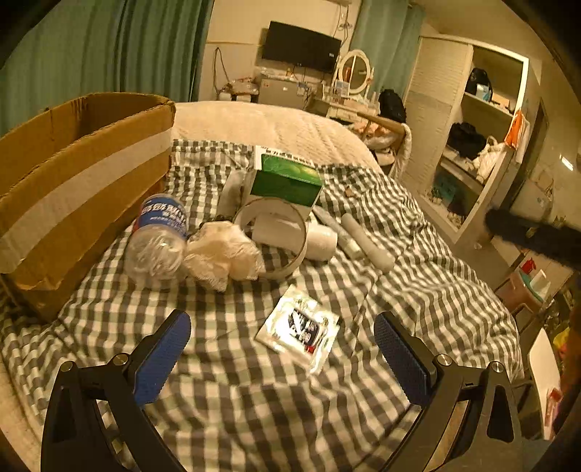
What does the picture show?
A robot gripper with blue pads reaches over a bed with a black and white checked cover, where a small packet, a roll of tape, a bottle, a green box and other items lie beside a cardboard box.
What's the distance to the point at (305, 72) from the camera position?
Approximately 1.691 m.
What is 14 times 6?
14 times 6 is 84.
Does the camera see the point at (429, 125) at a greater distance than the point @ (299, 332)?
Yes
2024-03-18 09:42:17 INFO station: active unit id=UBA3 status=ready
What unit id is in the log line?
The unit id is UBA3.
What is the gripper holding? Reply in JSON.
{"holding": null}
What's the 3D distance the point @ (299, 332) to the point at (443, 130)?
2.468 m or so.
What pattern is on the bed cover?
The bed cover has a black and white checked pattern.
